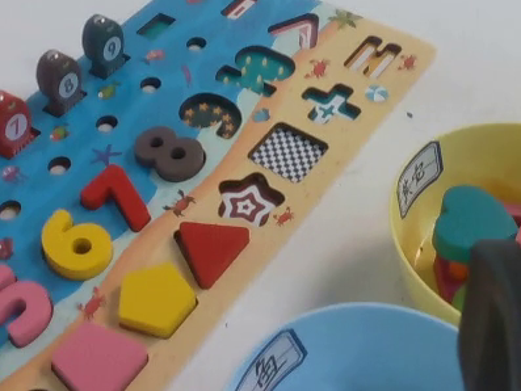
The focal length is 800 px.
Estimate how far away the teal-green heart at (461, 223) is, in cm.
37.9
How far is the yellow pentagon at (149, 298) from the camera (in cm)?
36.8
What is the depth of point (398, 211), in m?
0.356
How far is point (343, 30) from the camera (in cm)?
51.7
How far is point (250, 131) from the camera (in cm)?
45.5
